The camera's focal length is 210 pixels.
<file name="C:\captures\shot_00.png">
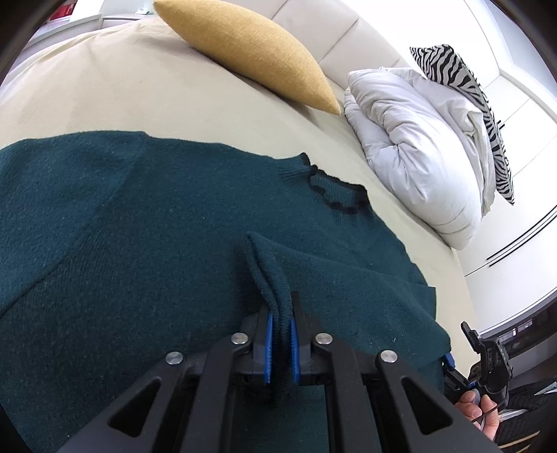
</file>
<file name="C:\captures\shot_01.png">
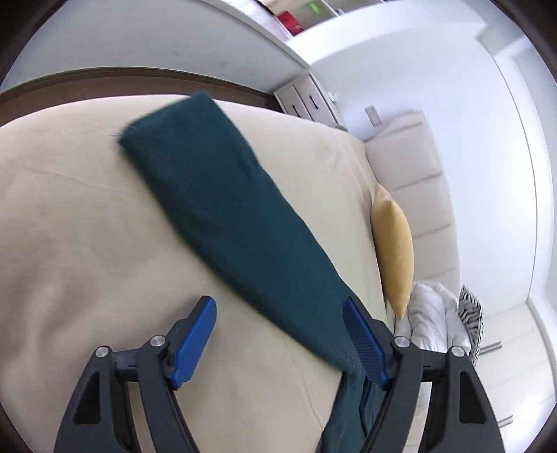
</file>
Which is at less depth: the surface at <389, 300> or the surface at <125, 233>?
surface at <125, 233>
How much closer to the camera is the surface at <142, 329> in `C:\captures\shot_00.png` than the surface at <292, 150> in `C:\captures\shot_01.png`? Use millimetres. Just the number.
181
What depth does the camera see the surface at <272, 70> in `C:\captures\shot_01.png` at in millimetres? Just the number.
1088
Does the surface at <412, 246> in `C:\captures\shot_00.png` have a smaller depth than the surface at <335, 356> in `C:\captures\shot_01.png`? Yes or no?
No
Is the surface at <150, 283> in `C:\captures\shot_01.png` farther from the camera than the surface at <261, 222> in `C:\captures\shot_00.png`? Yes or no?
No
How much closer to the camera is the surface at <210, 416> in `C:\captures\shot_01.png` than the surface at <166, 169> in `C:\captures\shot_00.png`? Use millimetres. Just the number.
36
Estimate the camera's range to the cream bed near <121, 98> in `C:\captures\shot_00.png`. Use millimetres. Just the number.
124
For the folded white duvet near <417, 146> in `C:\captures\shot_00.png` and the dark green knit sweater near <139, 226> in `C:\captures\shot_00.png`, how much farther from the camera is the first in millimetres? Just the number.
250
